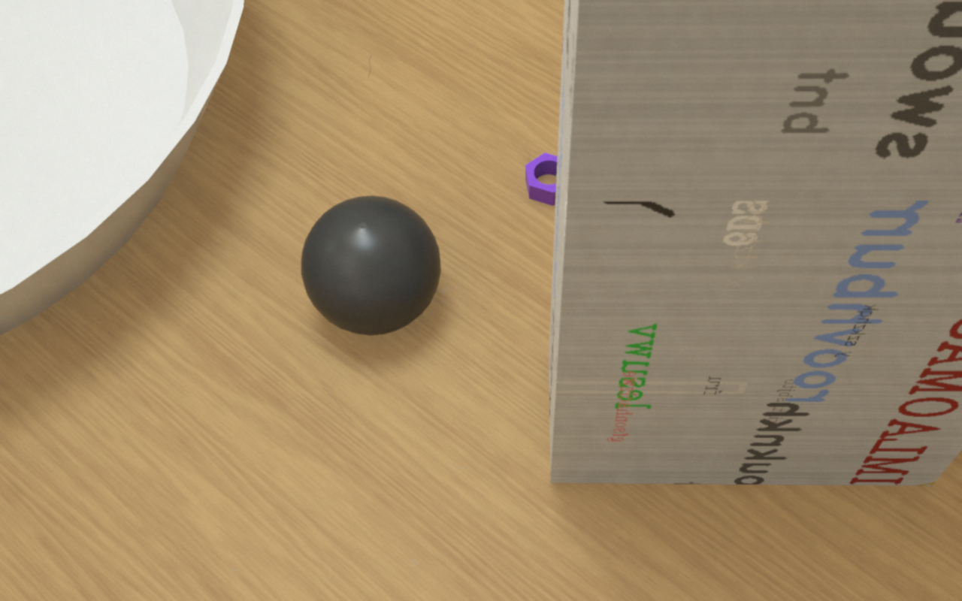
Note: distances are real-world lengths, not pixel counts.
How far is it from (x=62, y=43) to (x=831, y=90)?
0.281 meters

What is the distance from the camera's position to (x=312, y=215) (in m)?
0.331

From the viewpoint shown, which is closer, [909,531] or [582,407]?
[582,407]

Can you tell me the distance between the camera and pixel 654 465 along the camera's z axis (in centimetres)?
27.3

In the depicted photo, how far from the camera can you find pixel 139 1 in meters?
0.373

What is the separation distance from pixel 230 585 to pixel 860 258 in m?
0.168

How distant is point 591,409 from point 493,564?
5.3cm

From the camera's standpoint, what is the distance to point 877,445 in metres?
0.261

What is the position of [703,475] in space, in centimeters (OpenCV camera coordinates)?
(5.5, 4.3, 27.8)

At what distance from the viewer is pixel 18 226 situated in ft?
1.072

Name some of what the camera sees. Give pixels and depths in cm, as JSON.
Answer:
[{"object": "nut", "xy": [538, 170], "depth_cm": 33.2}]

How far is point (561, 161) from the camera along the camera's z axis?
206 mm

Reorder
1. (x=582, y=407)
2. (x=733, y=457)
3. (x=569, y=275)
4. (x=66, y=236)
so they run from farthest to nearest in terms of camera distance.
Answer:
(x=66, y=236), (x=733, y=457), (x=582, y=407), (x=569, y=275)

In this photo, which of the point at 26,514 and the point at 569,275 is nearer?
the point at 569,275

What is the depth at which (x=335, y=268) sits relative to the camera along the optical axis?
28.2cm

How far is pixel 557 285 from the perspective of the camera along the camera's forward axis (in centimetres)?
23.1

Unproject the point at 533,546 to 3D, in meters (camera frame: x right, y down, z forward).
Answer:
(0.013, 0.060, 0.277)

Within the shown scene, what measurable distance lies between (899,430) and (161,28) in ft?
0.840
